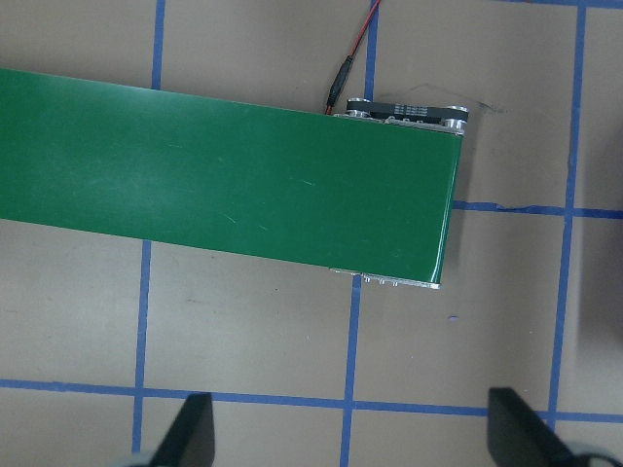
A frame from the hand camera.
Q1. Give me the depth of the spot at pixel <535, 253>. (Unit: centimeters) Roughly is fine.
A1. Approximately 52 centimeters.

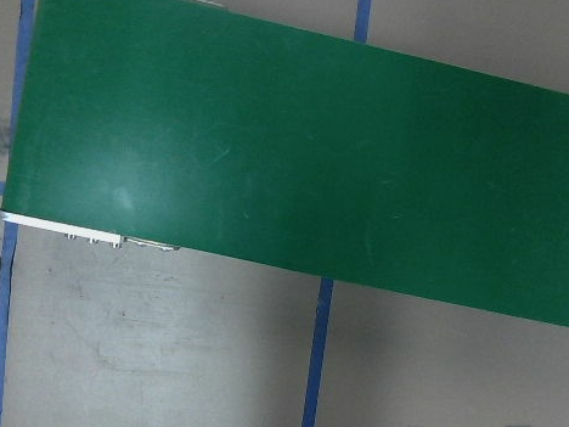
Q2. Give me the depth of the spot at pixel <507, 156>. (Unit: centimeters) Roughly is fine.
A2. Approximately 38 centimeters.

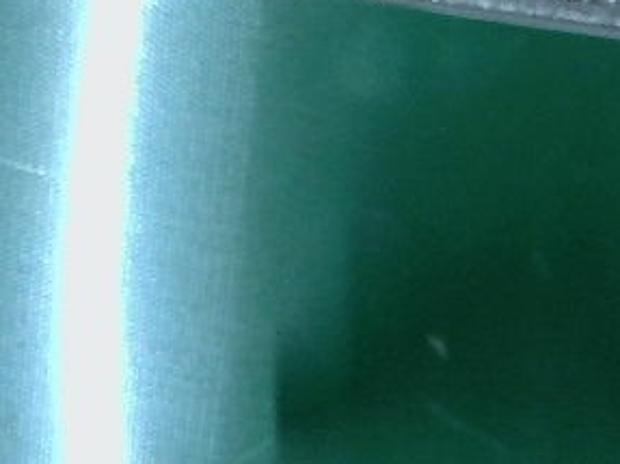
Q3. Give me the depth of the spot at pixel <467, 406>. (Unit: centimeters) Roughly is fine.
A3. Approximately 17 centimeters.

